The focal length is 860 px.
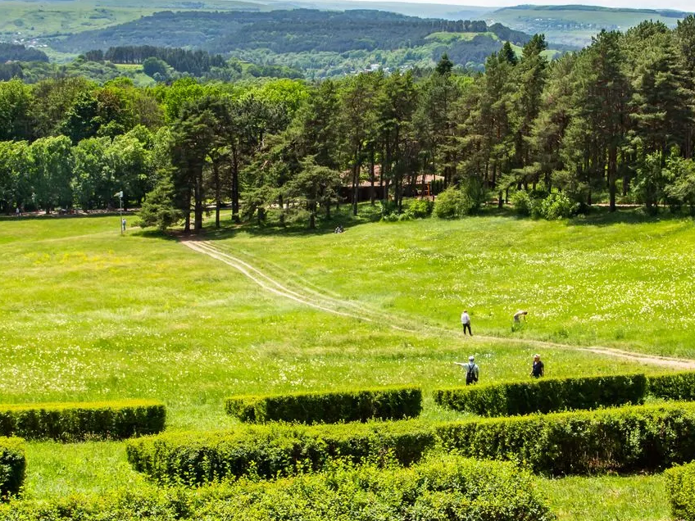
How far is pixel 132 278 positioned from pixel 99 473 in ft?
162

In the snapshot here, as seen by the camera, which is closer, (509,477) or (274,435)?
(509,477)

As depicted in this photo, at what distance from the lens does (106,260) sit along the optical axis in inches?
3074

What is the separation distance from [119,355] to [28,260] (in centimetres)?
4381

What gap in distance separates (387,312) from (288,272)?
19.8 meters

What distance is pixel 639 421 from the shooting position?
19.6m

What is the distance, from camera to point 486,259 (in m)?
68.8

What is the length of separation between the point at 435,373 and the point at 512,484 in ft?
76.3

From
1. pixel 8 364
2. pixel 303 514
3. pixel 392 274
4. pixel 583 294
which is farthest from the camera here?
pixel 392 274

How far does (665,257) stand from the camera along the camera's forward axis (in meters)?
60.3

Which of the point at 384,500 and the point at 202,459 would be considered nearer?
the point at 384,500

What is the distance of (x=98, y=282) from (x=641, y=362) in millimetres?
44186

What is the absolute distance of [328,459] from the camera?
1658 cm

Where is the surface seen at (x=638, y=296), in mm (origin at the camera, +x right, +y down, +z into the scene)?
(17378, 2191, 49766)

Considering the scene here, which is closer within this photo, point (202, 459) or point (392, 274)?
point (202, 459)

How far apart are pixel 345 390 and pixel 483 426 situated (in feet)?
22.9

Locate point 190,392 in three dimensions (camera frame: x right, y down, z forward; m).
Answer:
(-5.65, 4.82, 32.66)

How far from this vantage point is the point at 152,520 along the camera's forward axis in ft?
36.6

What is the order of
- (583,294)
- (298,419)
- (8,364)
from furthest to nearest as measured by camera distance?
(583,294) → (8,364) → (298,419)

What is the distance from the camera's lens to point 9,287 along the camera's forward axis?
63.2 metres

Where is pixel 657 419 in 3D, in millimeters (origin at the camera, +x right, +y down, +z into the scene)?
(7246, 3704, 19580)

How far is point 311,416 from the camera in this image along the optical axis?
83.0ft

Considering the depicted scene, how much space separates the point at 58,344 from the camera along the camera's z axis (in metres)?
42.2
